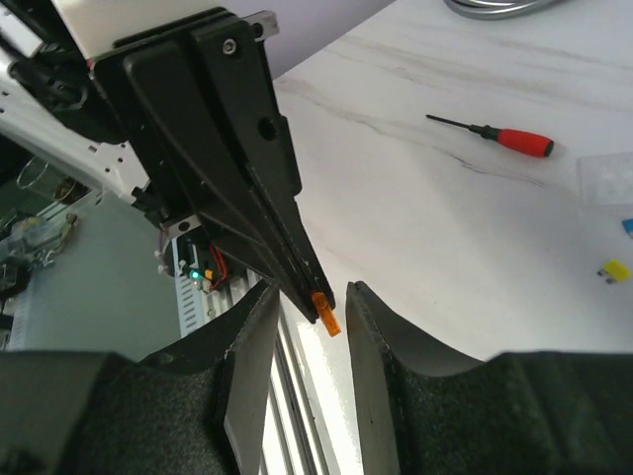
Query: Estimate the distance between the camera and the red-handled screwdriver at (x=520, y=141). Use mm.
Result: Close to 428 millimetres.
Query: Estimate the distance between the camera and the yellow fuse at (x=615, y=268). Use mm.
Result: Close to 351 millimetres.
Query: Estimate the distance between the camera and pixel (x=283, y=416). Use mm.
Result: Close to 420 millimetres.
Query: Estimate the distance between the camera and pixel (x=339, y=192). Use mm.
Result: Close to 531 millimetres.
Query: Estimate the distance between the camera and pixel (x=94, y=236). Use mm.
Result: Close to 743 millimetres.
